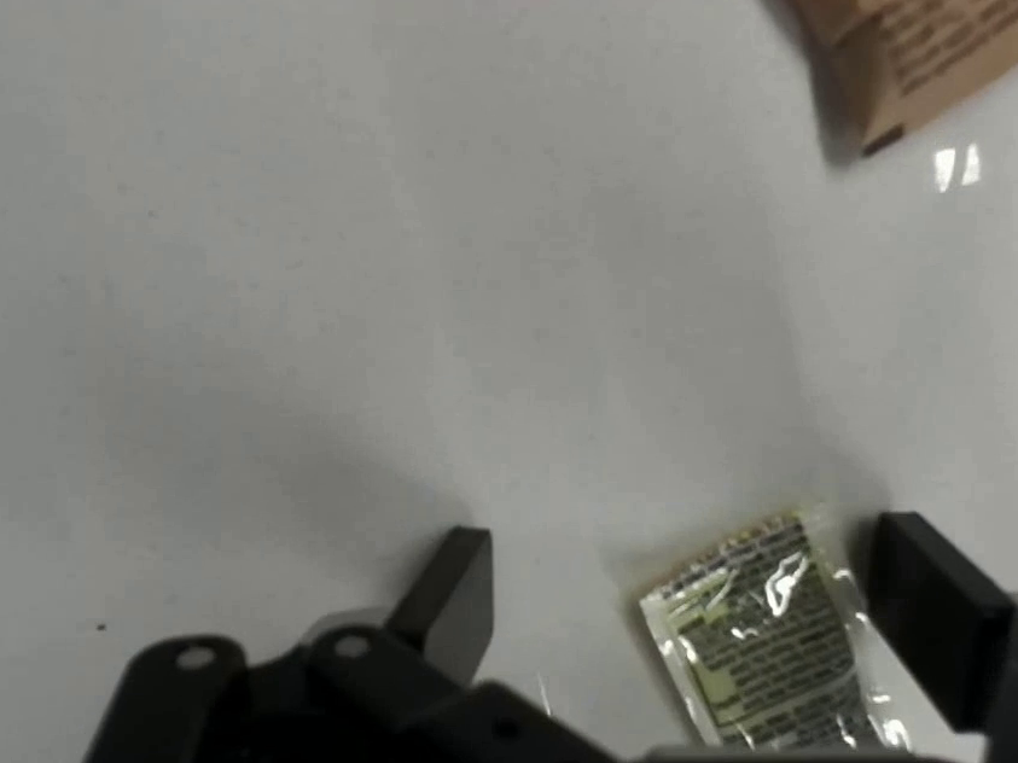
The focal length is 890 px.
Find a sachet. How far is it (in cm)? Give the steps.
Position in the image: (766, 657)
Edges: (671, 682), (855, 626)
Span in the image = sqrt((855 - 671)**2 + (682 - 626)**2) = 192 px
Real span ~ 3.7 cm
Distance = focal length * real span / span in the image = 890 * 3.7 / 192 = 17.2 cm
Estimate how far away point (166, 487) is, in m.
0.148
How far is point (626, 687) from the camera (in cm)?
16.7
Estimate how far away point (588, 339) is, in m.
0.150
